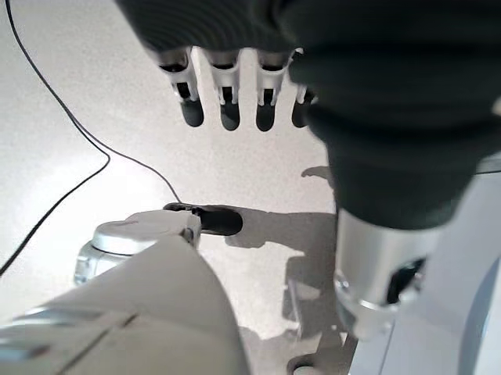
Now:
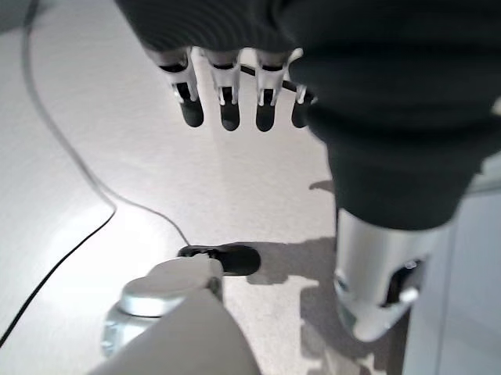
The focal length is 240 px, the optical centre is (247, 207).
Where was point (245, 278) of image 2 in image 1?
[227, 238]
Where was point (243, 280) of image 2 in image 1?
[225, 239]
